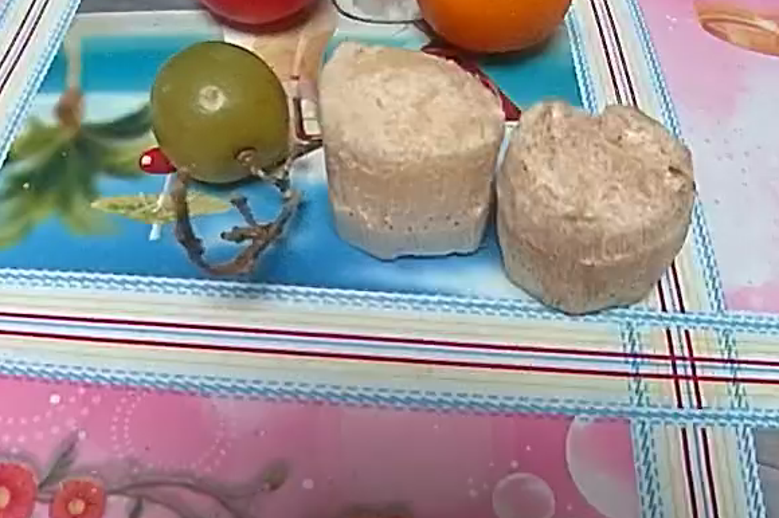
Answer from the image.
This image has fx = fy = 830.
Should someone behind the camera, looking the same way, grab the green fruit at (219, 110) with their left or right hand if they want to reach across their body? Right.
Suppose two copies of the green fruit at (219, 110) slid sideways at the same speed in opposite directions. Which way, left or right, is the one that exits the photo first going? Left.
